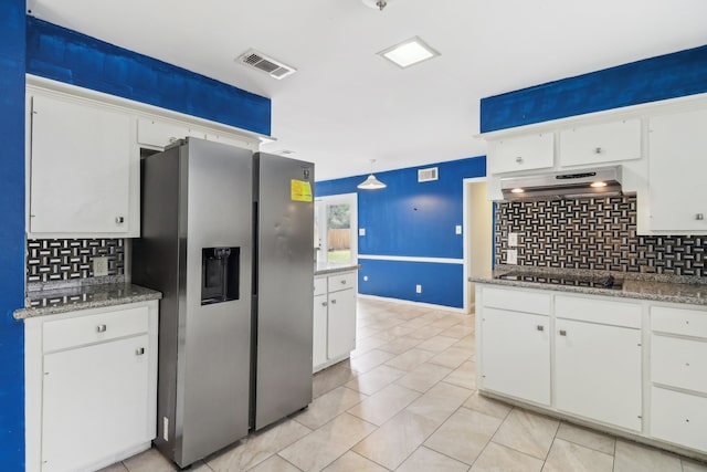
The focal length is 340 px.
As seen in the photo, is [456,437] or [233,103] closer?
[456,437]

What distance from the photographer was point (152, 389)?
2039mm

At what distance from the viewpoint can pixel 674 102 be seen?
2189mm

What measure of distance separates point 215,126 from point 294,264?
1277mm

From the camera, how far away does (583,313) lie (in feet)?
7.47

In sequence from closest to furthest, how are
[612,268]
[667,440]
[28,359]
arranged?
[28,359]
[667,440]
[612,268]

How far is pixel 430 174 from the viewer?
5.82 meters

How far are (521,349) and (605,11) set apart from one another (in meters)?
2.16

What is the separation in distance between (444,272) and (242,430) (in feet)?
13.9

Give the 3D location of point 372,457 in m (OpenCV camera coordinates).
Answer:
(0.11, 1.29, 1.99)

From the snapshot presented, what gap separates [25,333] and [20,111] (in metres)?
1.10

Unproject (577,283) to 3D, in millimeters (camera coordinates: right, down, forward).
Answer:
(1628, 346, 2469)

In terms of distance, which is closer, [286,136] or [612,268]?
[612,268]

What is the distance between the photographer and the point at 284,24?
1.94 metres

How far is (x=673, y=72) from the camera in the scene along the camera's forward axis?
222cm

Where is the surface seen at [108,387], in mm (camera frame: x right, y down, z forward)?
(-1343, 831, 1862)

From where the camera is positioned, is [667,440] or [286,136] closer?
[667,440]

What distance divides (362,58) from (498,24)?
33.5 inches

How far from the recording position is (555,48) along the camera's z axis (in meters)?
2.18

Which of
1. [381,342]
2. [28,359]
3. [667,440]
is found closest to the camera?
[28,359]

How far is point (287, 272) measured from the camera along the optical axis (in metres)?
2.36

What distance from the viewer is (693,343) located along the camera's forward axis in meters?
1.95

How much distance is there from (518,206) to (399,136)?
1.70m
